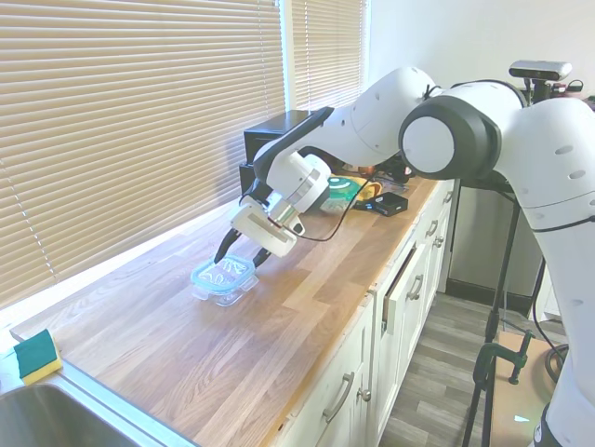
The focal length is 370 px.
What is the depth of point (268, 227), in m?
0.898
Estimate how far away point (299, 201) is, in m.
0.780
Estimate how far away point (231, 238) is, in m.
0.873
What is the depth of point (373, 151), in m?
0.590
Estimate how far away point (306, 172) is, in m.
0.773
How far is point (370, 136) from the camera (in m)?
0.583
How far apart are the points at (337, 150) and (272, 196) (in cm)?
28.1
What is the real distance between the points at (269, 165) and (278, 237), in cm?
23.3
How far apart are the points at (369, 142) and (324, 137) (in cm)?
8.8
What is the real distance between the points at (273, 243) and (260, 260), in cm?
5.7
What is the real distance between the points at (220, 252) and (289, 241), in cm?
17.6
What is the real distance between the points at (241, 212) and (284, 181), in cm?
14.4
